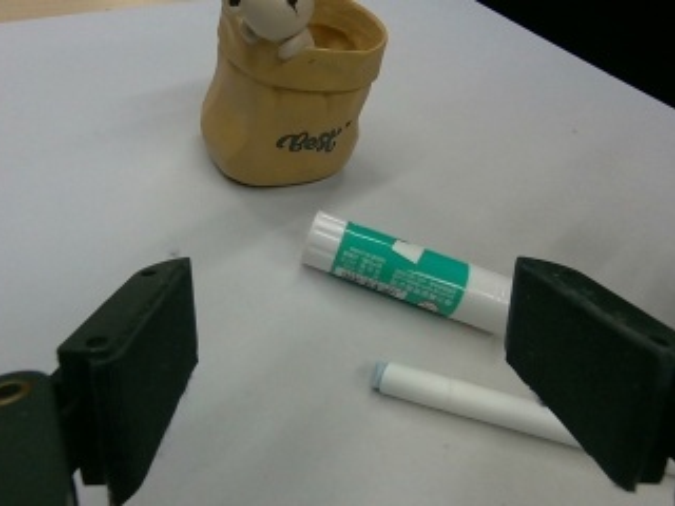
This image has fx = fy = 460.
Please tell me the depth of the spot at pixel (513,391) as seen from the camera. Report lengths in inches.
Estimated at 7.8 in.

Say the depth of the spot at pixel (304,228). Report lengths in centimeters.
About 23.0 cm.

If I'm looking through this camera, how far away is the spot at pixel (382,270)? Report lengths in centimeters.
19.9 cm, roughly.

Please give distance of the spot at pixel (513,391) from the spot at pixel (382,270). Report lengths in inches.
Close to 3.0 in.

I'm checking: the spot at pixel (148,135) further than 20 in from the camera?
No.

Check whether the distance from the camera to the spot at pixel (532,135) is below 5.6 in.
No.

